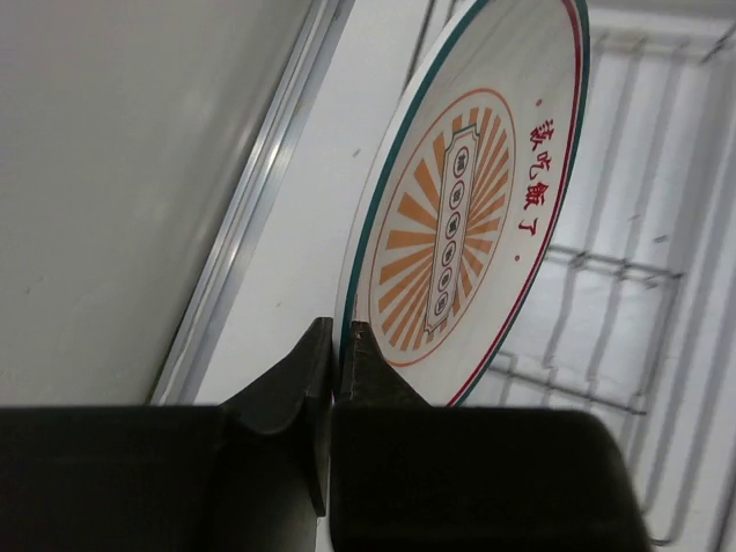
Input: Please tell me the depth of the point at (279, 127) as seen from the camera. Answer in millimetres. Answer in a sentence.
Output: From the lens, the point at (279, 127) is about 488 millimetres away.
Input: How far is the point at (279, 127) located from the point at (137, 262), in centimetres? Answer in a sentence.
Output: In the real scene, the point at (279, 127) and the point at (137, 262) are separated by 20.2 centimetres, point to point.
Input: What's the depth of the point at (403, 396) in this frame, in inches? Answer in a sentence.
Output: The point at (403, 396) sits 3.3 inches from the camera.
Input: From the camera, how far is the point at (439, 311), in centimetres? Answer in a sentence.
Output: Along the camera's viewing axis, the point at (439, 311) is 22.1 centimetres out.
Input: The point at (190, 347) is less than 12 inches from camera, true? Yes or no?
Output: No.
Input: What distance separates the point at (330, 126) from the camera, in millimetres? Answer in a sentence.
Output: Seen from the camera, the point at (330, 126) lies at a depth of 462 millimetres.
